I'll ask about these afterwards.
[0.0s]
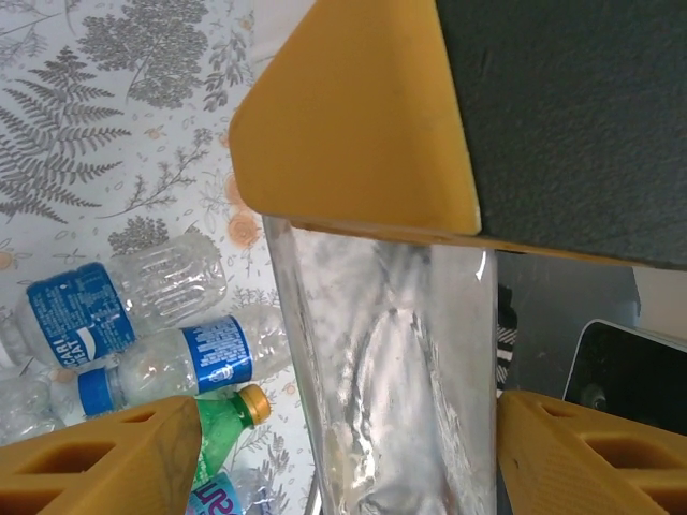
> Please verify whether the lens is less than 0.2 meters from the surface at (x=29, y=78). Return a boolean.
False
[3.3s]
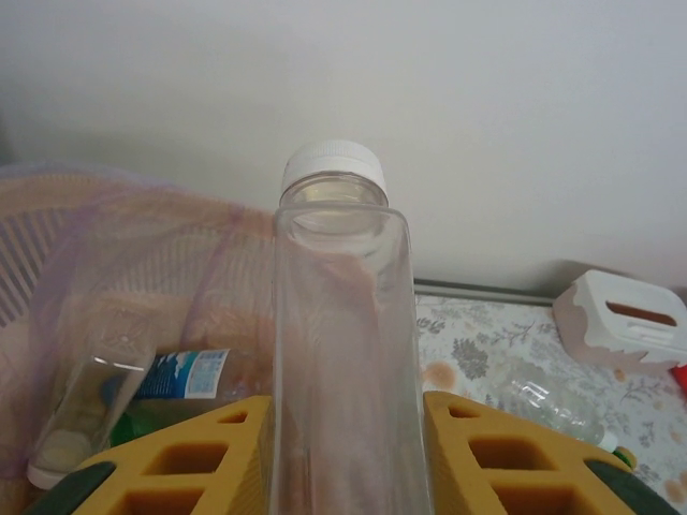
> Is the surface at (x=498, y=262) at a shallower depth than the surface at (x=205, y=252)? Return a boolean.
False
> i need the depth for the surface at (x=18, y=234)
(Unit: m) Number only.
0.225
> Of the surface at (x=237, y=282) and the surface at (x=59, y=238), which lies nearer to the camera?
surface at (x=59, y=238)
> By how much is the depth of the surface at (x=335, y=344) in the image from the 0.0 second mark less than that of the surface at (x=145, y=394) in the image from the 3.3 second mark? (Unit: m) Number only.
0.251
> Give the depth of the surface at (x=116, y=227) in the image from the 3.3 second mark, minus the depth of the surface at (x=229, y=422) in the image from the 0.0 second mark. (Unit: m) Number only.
-0.064
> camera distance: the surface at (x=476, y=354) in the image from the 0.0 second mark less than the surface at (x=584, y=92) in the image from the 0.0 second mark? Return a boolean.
False
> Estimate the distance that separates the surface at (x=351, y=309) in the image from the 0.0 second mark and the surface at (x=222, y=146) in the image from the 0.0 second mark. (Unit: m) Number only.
0.365
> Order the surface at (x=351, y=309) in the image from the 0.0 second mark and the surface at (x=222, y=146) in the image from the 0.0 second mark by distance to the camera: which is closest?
surface at (x=351, y=309) in the image from the 0.0 second mark
